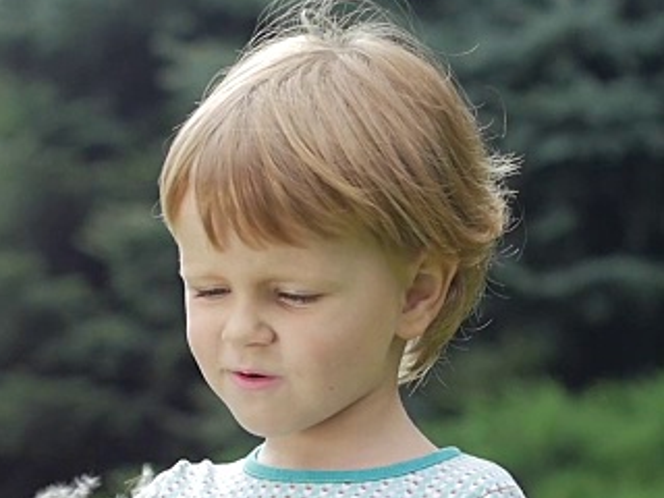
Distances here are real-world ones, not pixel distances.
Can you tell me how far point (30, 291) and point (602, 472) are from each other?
11.9 ft

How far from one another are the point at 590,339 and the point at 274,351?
5396 mm

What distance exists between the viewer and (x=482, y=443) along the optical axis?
5219 millimetres

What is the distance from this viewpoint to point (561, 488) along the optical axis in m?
4.79

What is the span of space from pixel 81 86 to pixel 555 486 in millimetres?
4369

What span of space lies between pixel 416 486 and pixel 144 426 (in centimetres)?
624

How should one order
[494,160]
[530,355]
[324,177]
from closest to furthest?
[324,177] < [494,160] < [530,355]

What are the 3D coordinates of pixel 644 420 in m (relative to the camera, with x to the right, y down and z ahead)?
(0.89, 0.49, 5.42)

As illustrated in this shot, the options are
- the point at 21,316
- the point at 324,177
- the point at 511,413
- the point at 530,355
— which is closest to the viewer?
the point at 324,177

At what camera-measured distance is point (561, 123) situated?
6.74m

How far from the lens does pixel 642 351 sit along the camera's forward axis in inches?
278

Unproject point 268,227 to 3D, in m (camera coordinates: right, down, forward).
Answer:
(-0.06, -0.02, 1.73)

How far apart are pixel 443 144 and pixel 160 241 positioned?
570 cm

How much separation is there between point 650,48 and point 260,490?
501 centimetres

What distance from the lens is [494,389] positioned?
6.68 m

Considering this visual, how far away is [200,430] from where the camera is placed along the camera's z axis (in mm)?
7271

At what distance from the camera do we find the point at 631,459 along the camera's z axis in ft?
16.7

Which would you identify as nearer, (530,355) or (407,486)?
(407,486)

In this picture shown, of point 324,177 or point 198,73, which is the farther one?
point 198,73

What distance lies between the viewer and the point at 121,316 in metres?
7.95

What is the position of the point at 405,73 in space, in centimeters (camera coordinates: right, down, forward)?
(7, -17, 189)

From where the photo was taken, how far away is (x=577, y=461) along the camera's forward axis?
17.1ft

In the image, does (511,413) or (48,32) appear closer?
(511,413)
